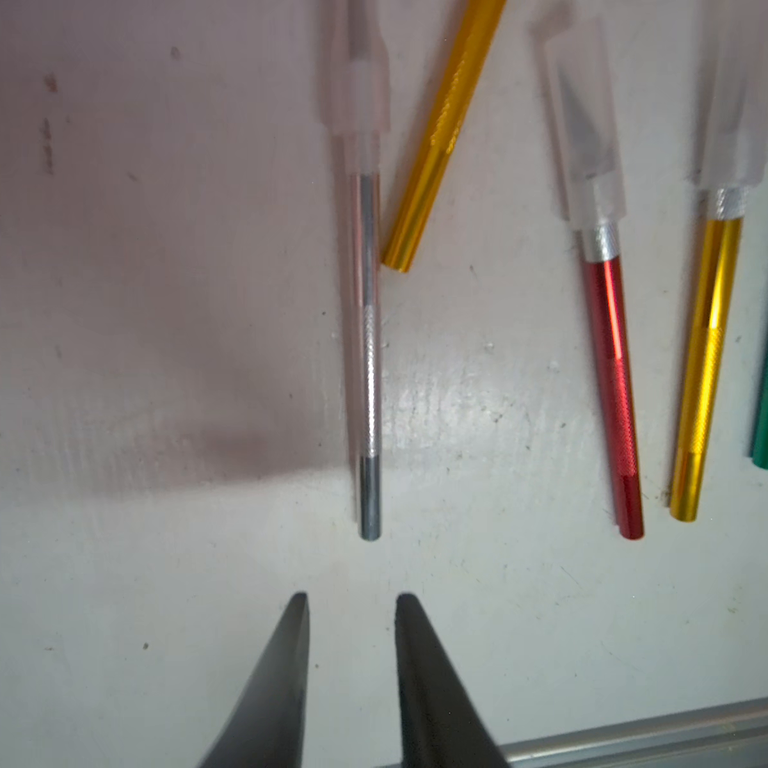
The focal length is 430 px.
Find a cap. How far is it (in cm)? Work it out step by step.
Pixel: (577, 70)
Edge pixels: (556, 128), (614, 120)
Size in the image = sqrt((614 - 556)**2 + (128 - 120)**2) = 59 px
True size ~ 1.3 cm
Distance = focal length * true size / size in the image = 430 * 1.3 / 59 = 9.5 cm
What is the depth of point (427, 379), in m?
0.12
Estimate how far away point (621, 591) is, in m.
0.16
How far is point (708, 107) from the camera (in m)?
0.11
